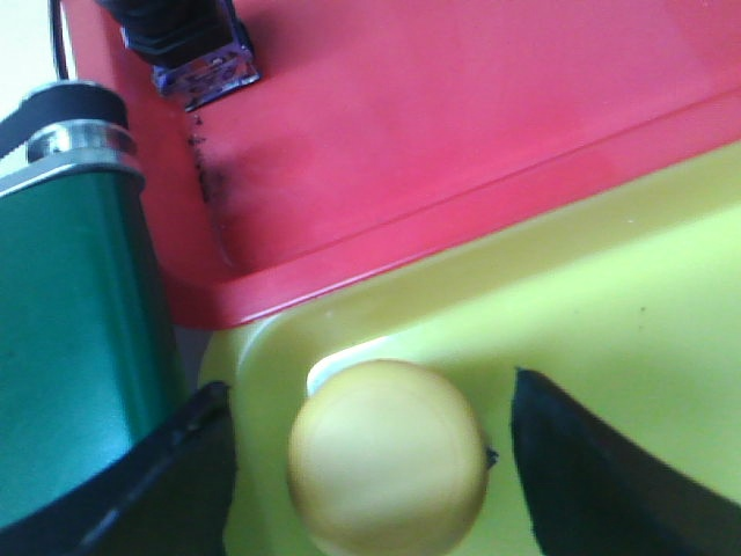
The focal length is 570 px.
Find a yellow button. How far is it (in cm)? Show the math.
Position in the image: (389, 456)
Endpoints: (288, 458), (492, 458)
Size in pixels = 492 - 288 = 204 px
True size: about 3.9 cm
Depth = focal length * true size / size in pixels = 570 * 3.9 / 204 = 10.9 cm
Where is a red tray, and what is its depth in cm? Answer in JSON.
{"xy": [463, 129], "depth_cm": 20.7}
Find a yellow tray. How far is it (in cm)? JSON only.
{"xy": [602, 348], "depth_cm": 18.0}
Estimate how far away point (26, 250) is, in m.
0.140
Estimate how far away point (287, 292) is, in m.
0.169
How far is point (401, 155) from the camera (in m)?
0.208
